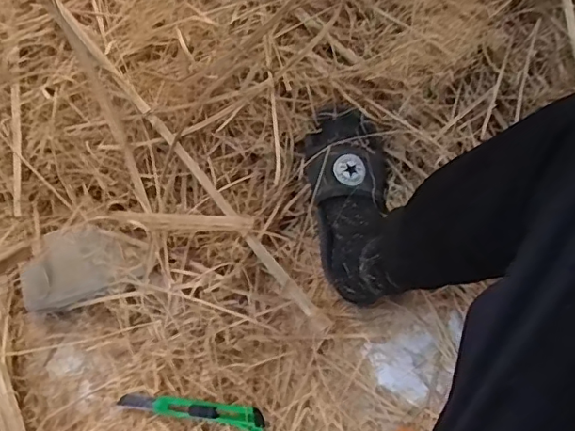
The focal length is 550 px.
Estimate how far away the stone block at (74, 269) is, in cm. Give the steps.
Endpoints: (20, 287), (144, 245)
True size ≈ 18.7 cm
Size in the image = √((144 - 20)² + (287 - 245)²) = 131 px
Distance = focal length × true size / size in the image = 550 × 18.7 / 131 = 78.5 cm
